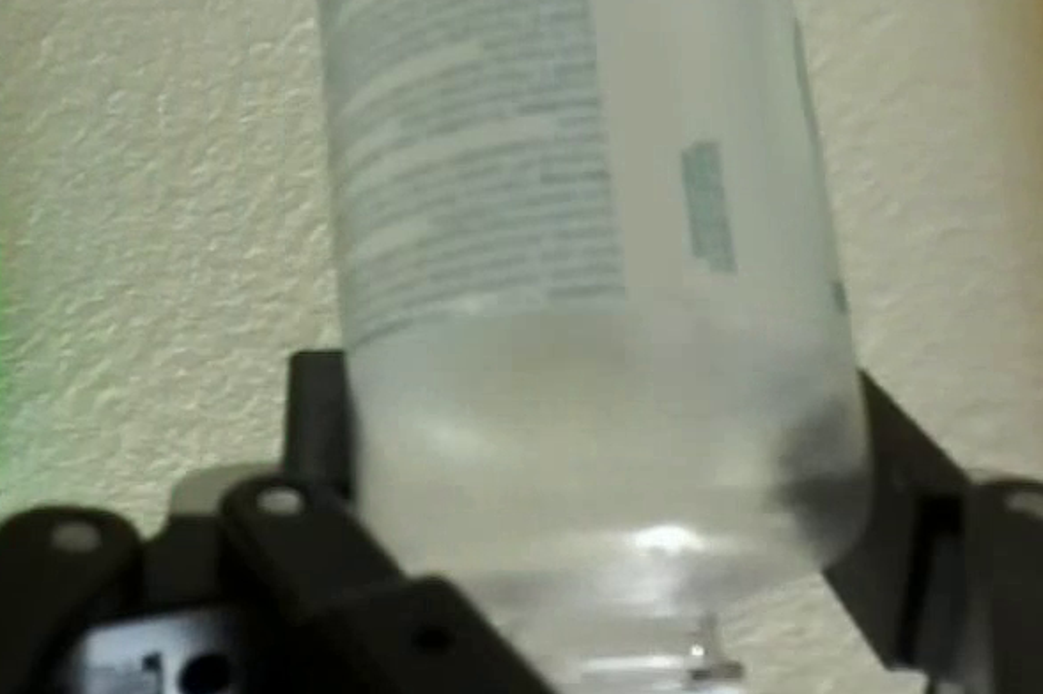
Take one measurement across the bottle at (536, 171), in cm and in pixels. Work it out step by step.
Actual size ≈ 5.5 cm
Edge pixels: (335, 189), (816, 148)
Apparent size = √((816 - 335)² + (189 - 148)²) = 483 px
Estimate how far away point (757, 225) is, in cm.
13.7
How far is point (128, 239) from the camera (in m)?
0.47
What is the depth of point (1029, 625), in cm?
9.7
